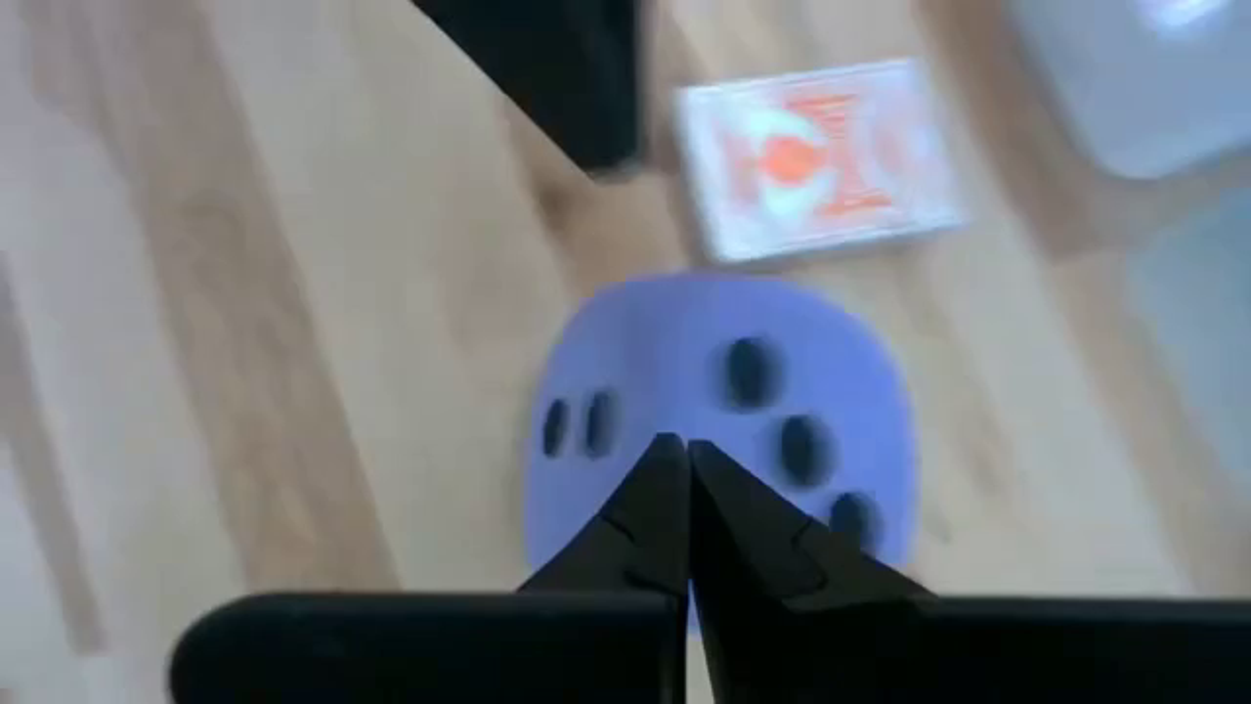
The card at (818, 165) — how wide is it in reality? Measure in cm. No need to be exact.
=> 6 cm.
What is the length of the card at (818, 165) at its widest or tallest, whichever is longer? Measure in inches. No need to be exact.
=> 4 in.
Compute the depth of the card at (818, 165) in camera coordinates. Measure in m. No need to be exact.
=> 0.22 m.
